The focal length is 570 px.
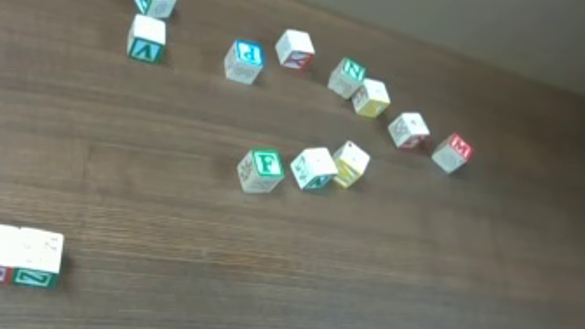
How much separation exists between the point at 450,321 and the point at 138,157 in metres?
0.348

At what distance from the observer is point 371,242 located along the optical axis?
0.581 meters

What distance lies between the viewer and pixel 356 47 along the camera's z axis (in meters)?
0.754

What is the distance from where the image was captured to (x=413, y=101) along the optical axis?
753 mm

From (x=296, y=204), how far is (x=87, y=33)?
0.260 m

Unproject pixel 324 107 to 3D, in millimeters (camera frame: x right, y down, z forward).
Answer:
(34, -64, 657)

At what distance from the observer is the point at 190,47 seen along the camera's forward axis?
599 millimetres

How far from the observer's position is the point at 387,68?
76.7cm

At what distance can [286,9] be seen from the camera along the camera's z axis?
0.721 m

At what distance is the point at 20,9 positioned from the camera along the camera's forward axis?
0.511 meters

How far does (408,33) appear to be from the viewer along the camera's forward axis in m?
0.835

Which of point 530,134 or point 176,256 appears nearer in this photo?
point 176,256

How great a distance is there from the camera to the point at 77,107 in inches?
19.16

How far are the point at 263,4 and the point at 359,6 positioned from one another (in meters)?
0.142

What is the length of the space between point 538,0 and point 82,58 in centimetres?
62.0

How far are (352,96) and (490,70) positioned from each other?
321mm

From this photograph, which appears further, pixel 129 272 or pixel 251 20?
pixel 251 20

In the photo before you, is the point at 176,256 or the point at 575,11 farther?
the point at 575,11

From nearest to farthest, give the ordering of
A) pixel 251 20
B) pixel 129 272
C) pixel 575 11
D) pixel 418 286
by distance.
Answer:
pixel 129 272
pixel 418 286
pixel 251 20
pixel 575 11

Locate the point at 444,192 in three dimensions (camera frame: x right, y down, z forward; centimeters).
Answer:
(17.6, 3.4, 68.7)

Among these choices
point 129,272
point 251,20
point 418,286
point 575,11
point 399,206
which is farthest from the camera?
point 575,11

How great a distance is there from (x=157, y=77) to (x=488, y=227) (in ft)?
1.384

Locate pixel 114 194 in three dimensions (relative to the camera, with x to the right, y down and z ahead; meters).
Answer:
(-0.149, 0.025, 0.458)
